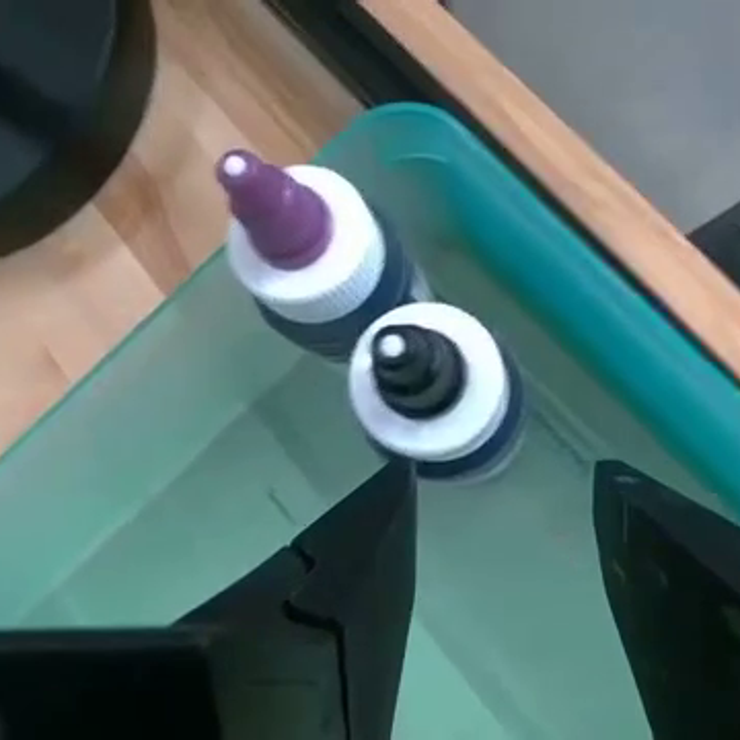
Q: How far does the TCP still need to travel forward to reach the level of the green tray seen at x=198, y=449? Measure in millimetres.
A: 101 mm
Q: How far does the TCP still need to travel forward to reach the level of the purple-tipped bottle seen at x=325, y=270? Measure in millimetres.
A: 23 mm
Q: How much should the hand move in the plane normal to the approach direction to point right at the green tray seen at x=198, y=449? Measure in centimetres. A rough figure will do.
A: left 9 cm, down 5 cm
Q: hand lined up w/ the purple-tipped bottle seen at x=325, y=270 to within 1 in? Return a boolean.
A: false
